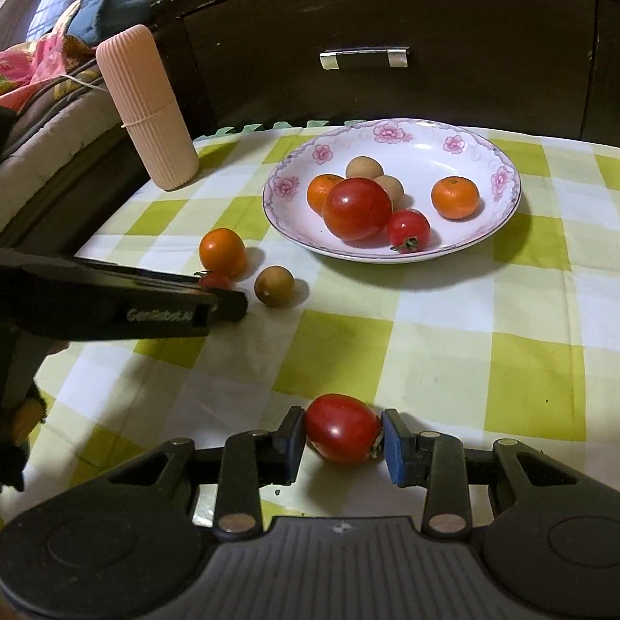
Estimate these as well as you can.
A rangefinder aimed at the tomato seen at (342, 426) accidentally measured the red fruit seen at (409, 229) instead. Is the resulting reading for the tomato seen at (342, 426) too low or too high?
too high
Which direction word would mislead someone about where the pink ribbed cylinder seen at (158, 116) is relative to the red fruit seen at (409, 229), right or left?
right
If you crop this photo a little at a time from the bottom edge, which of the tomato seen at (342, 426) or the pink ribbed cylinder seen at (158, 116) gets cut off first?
the tomato
